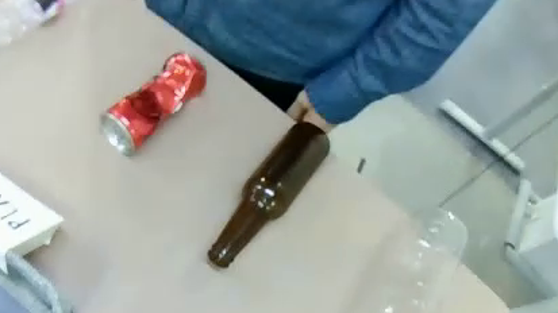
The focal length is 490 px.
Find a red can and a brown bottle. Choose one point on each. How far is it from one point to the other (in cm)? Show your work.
Red can: pixel (134, 116), depth ~ 46.0 cm
Brown bottle: pixel (288, 167), depth ~ 50.4 cm
Difference across the image ~ 15.9 cm
Depth difference = 50.4 - 46.0 = 4.4 cm
Straight-line distance = sqrt(difference across the image**2 + depth difference**2) = sqrt(15.9**2 + 4.4**2) = 16.5 cm
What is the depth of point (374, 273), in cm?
54.9
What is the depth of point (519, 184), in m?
1.782
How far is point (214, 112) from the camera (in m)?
0.538
